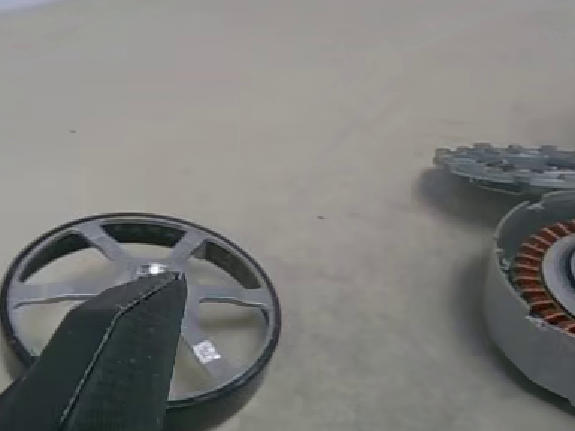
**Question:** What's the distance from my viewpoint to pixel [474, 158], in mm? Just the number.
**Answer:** 278

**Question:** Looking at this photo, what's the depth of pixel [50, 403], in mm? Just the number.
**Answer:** 62

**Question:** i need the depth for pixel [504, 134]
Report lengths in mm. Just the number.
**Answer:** 342

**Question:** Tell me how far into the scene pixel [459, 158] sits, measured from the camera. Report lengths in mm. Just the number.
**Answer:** 278

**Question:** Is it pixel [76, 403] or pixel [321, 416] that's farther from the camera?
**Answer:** pixel [321, 416]

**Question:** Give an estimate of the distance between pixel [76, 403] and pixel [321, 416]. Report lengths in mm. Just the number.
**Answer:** 130

